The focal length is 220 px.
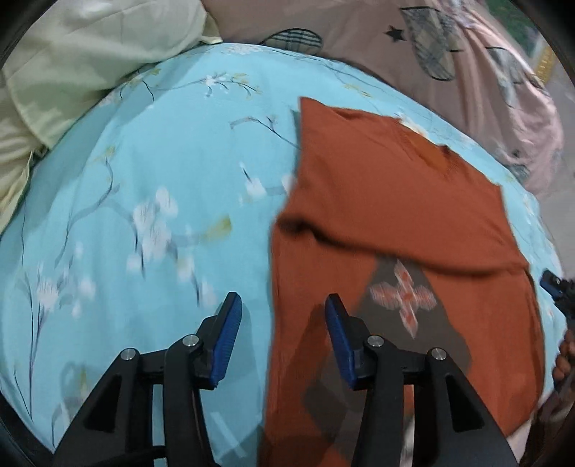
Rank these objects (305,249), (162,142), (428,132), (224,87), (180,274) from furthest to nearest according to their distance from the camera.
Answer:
(428,132) > (224,87) > (162,142) > (305,249) > (180,274)

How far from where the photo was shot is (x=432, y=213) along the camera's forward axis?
215 mm

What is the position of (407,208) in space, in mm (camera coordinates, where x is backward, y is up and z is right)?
(-203, 35, 129)

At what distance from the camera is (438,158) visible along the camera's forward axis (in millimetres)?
304

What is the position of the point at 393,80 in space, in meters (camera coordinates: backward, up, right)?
(-0.366, 0.376, 0.256)

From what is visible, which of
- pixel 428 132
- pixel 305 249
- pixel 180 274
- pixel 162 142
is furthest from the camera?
pixel 428 132

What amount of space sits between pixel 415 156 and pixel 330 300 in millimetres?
296

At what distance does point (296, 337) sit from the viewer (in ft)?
0.393

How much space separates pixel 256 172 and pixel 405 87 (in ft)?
1.562

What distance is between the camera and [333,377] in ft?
0.364

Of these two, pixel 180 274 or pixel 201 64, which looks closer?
pixel 180 274

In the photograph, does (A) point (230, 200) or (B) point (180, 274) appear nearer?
(B) point (180, 274)

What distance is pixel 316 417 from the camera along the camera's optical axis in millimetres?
96

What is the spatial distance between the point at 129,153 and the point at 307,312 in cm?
20.6

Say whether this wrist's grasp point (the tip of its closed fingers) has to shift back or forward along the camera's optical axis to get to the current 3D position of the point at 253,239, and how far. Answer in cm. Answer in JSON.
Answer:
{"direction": "forward", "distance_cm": 2.2}

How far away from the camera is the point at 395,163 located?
24.0 centimetres

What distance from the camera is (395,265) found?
163mm

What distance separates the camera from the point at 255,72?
0.284 m

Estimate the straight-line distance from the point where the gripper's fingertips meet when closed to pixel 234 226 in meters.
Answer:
0.062

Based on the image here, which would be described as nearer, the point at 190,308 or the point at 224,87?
the point at 190,308

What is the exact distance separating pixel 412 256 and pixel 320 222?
0.303 feet

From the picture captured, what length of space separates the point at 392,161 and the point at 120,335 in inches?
12.29

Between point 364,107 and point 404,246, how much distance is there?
0.273 meters

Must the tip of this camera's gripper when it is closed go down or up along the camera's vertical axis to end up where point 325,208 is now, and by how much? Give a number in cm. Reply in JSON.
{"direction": "up", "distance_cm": 6.0}

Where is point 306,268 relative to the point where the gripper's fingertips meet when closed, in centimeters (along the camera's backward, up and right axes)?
(-1.3, 1.8, 1.5)

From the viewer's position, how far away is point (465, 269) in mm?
187

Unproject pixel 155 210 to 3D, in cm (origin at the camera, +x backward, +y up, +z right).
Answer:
(-14.3, 2.3, -9.3)
